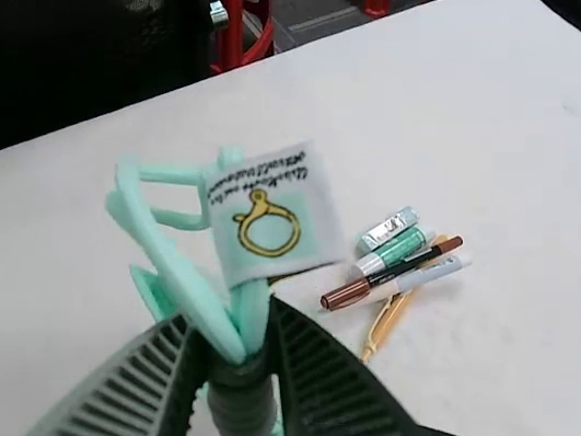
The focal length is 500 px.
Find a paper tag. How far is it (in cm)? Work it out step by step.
Pixel: (272, 214)
Endpoints: (212, 230), (331, 199)
Span in pixels = sqrt((331 - 212)^2 + (230 - 199)^2) = 123 px
Real span: about 2.9 cm
Depth = focal length * real span / span in pixels = 500 * 2.9 / 123 = 11.8 cm
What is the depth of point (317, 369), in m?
0.105
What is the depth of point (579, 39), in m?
0.549
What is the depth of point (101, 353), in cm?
36.1
